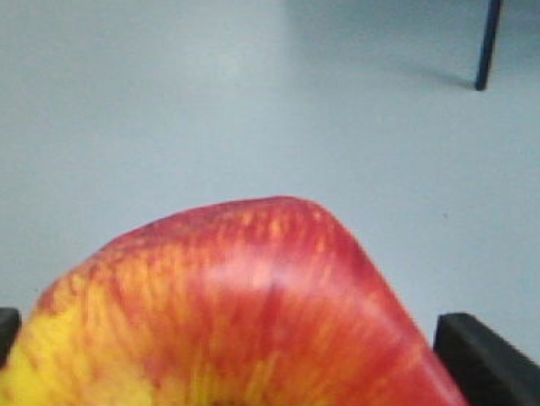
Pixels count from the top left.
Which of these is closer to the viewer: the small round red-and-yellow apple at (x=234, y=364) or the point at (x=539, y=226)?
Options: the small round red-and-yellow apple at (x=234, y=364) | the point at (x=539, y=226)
the small round red-and-yellow apple at (x=234, y=364)
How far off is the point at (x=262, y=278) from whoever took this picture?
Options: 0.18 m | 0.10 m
0.10 m
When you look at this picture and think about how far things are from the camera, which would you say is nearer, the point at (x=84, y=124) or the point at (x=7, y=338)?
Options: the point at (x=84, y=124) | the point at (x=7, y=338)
the point at (x=7, y=338)
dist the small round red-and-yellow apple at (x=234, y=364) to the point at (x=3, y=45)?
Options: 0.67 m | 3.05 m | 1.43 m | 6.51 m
1.43 m
